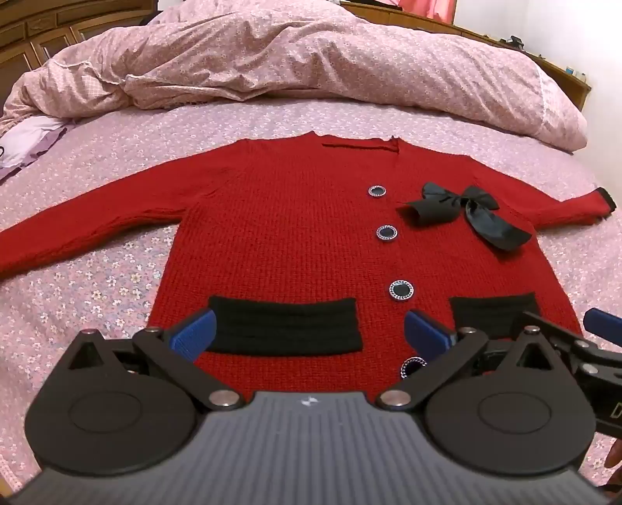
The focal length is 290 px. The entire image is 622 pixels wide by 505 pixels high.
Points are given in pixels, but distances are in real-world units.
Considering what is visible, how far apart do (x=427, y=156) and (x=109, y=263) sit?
46.8 centimetres

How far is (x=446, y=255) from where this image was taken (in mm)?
280

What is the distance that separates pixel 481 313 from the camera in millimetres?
227

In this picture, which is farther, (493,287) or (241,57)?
(241,57)

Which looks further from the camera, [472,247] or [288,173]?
[288,173]

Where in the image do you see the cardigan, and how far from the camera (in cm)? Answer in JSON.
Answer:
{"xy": [296, 240], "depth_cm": 28.1}

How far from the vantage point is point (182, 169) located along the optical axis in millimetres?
361

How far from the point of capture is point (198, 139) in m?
0.459

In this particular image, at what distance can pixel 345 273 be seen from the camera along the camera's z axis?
25.6cm

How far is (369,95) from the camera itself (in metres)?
0.599

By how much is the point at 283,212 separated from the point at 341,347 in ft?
0.524

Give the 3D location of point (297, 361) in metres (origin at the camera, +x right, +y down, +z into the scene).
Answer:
(-0.010, 0.085, 0.200)

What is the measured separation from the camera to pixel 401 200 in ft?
1.117

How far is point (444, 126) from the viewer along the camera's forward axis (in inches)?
22.14

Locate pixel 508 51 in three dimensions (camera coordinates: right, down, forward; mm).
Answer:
(640, -622, 616)

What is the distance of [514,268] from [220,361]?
312 millimetres

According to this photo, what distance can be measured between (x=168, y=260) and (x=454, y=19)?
310.2 cm

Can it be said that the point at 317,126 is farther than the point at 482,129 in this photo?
No
